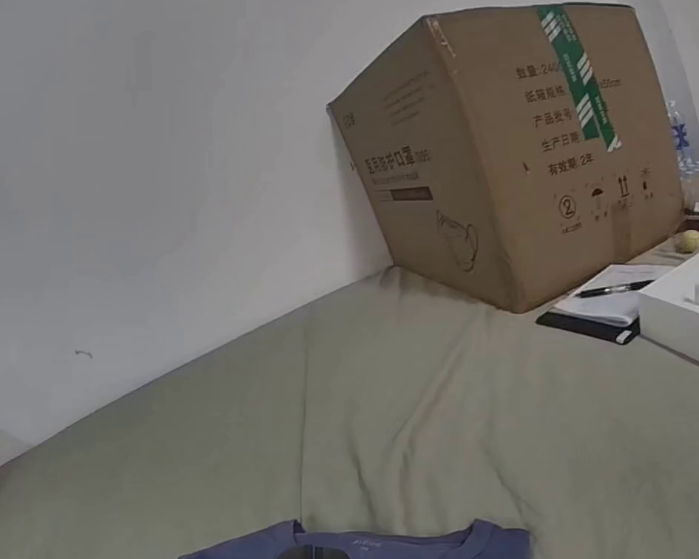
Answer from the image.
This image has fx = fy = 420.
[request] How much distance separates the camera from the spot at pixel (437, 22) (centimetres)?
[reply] 56.4 cm
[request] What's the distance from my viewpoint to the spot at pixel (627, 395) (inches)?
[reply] 15.6 in
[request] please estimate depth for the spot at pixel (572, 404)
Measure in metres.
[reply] 0.421 m
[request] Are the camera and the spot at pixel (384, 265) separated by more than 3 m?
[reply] nope
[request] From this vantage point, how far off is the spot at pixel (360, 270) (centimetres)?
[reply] 121.2 cm
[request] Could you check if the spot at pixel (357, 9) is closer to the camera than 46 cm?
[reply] nope
